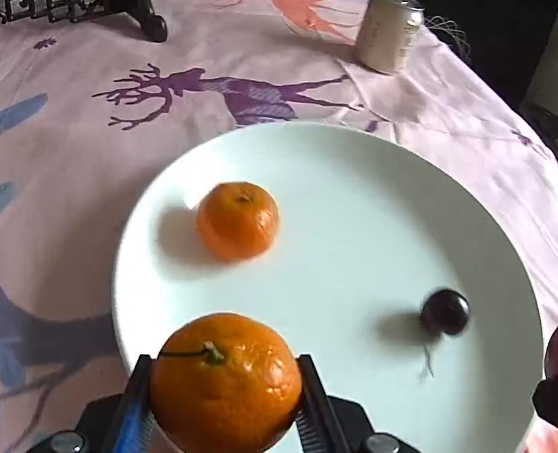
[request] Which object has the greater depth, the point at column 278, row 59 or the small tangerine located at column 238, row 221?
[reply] point at column 278, row 59
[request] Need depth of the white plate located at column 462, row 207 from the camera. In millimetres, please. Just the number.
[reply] 283
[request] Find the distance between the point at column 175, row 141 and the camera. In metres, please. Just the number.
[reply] 0.293
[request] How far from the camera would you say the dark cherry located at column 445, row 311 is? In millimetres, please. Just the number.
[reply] 223
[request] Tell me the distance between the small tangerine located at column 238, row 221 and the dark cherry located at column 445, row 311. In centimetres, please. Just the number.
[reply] 12.7
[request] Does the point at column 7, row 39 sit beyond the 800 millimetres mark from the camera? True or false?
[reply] false
